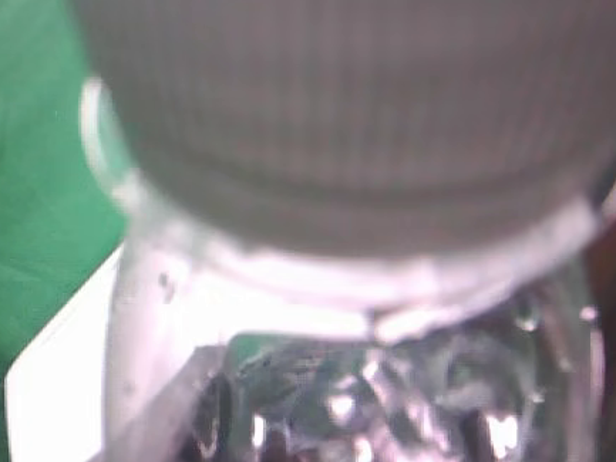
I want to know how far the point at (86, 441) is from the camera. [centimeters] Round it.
I'd say 30 centimeters.
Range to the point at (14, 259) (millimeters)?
Depth: 412 millimeters.
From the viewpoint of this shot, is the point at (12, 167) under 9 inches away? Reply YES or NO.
NO.
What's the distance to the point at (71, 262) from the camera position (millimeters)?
That's 427 millimeters.
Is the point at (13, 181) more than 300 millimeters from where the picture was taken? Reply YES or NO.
YES.
